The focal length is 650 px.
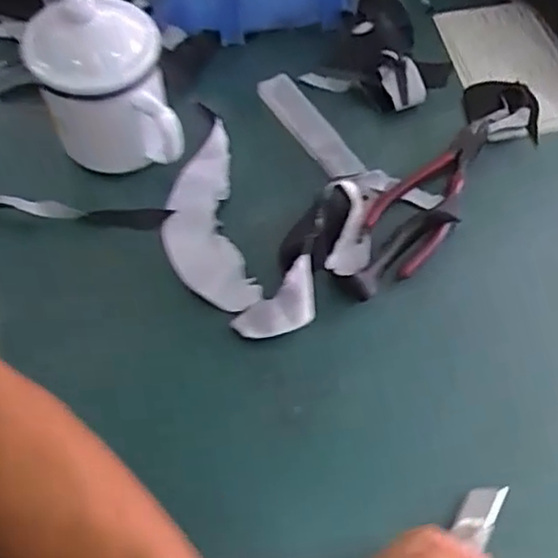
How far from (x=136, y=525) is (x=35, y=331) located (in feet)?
0.629

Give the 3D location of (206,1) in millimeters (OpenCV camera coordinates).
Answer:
(-59, -224, 560)

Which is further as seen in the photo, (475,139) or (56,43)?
(475,139)

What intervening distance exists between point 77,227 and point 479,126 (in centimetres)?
32.0

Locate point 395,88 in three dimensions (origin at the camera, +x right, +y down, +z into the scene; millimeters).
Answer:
(94, -151, 535)

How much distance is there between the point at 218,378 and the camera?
42.1 cm

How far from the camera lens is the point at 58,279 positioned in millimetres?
471

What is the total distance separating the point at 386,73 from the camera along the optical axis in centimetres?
54.4

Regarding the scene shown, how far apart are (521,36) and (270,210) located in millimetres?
302

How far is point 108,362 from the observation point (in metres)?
0.444

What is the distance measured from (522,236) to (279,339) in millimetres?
187

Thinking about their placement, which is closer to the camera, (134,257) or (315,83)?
(134,257)

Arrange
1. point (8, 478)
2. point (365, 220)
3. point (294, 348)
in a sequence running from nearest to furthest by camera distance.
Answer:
point (8, 478), point (294, 348), point (365, 220)

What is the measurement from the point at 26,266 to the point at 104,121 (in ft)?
0.380

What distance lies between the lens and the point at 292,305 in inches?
16.64

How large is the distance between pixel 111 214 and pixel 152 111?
81 millimetres

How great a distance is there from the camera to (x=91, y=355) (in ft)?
1.464

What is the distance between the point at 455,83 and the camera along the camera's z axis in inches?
21.88

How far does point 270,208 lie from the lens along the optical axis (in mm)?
482

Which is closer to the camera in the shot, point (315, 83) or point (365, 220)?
point (365, 220)

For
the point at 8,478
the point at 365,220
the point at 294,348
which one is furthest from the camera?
the point at 365,220

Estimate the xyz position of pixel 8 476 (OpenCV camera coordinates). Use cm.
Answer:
(-12.9, 9.5, 31.0)

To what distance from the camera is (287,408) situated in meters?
0.403
